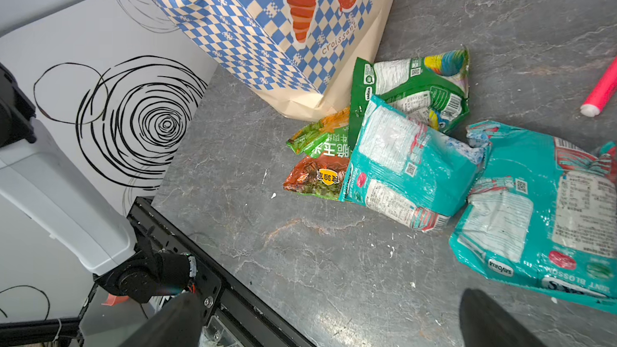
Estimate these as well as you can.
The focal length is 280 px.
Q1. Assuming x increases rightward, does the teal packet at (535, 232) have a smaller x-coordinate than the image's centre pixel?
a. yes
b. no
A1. b

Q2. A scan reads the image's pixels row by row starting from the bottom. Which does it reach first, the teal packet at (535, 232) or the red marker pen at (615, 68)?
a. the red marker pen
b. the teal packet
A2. b

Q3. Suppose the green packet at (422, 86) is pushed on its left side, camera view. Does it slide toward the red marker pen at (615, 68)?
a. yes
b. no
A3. a

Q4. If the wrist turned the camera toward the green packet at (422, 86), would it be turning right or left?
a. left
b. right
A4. b

